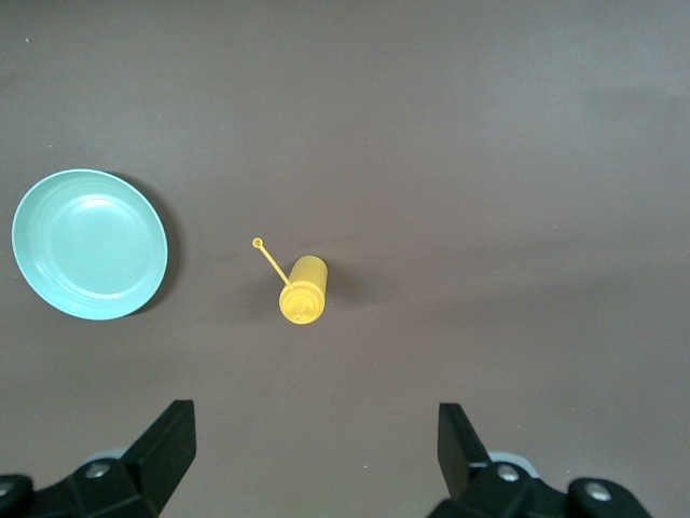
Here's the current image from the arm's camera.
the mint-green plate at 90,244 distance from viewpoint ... 55.6 cm
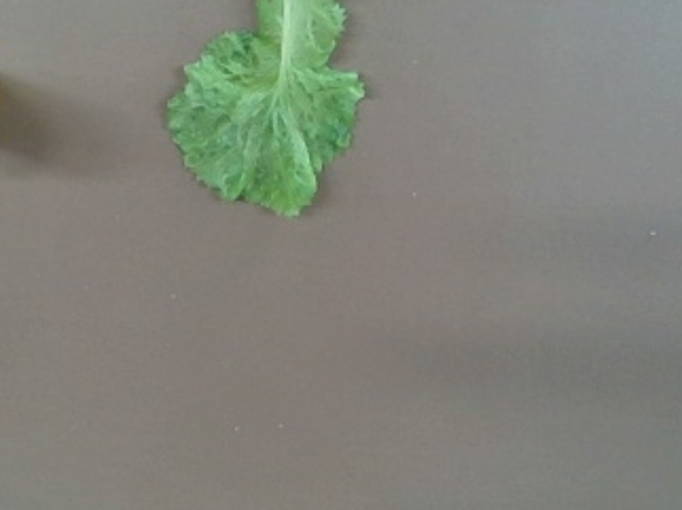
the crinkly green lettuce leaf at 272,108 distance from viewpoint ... 52.0 cm
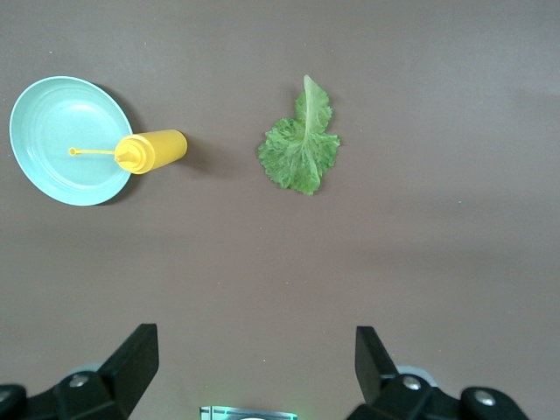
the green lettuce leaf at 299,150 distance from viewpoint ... 51.9 cm
